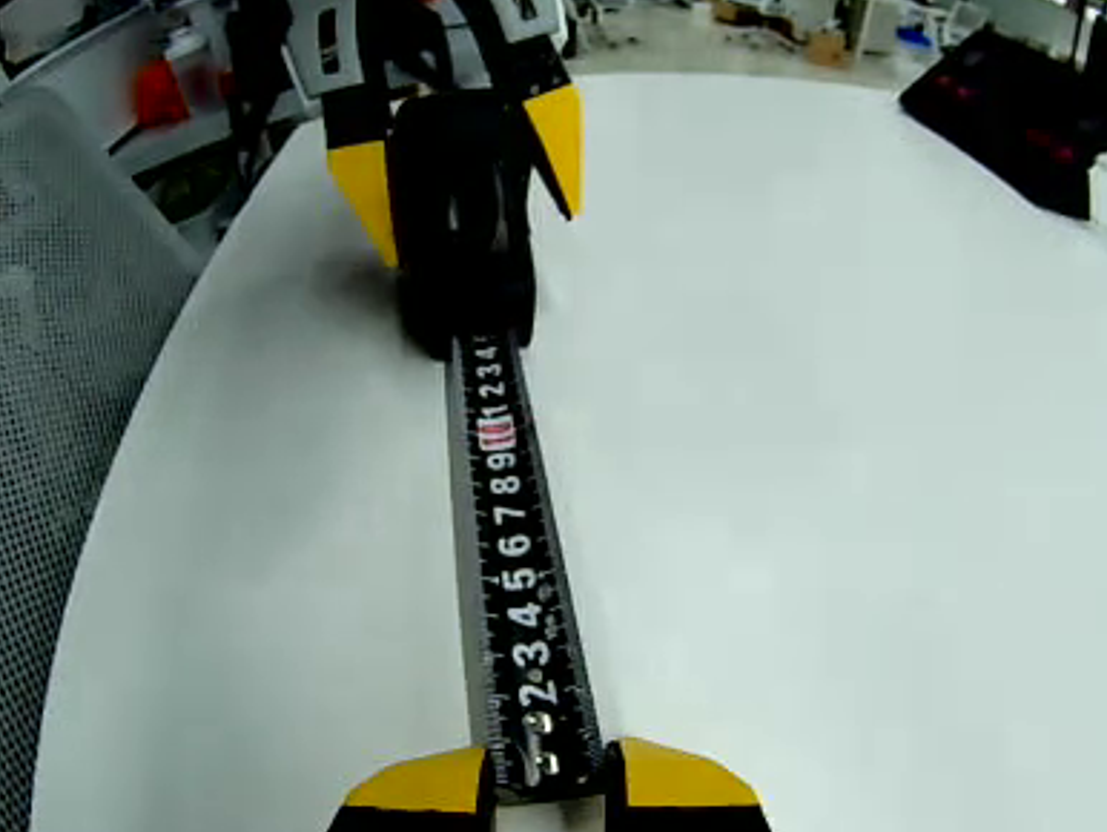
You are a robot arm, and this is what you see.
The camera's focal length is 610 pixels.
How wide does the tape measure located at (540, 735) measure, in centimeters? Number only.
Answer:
2.6
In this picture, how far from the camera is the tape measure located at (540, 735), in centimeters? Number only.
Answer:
11.7
